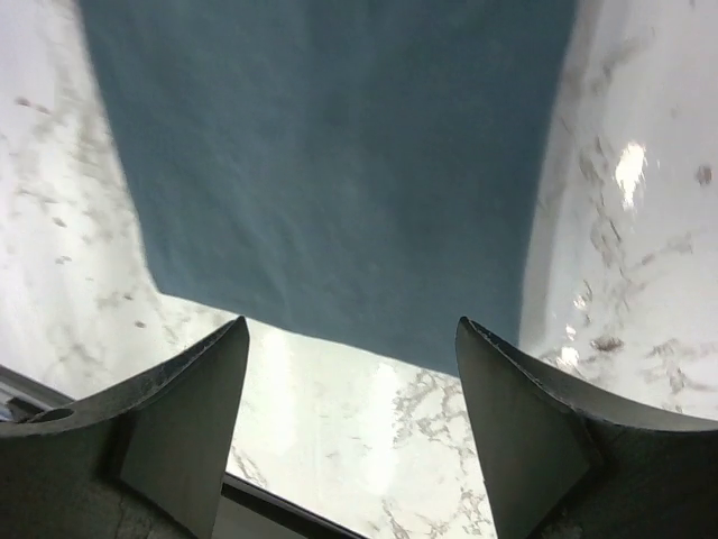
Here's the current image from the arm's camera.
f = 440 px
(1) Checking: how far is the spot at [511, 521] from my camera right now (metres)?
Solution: around 0.100 metres
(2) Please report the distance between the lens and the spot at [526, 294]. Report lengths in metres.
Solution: around 0.214 metres
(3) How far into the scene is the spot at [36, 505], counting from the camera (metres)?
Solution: around 0.056 metres
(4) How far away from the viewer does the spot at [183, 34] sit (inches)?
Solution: around 9.2 inches
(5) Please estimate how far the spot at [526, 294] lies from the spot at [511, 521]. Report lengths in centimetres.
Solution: around 13.2 centimetres
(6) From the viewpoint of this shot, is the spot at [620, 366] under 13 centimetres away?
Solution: no
